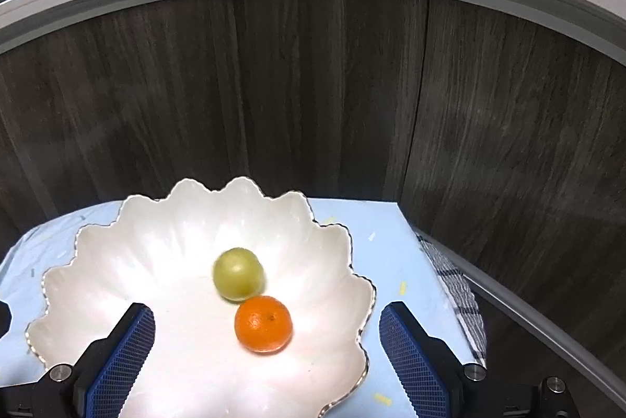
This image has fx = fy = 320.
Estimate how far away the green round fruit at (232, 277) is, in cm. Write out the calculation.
Real span ≈ 4.7 cm
Edges: (214, 285), (261, 265)
Apparent span = √((261 - 214)² + (285 - 265)²) = 51 px
Depth = focal length × real span / apparent span = 320 × 4.7 / 51 = 29.5 cm
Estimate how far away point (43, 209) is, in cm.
47.8
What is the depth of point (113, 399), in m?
0.072
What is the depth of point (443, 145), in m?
0.332
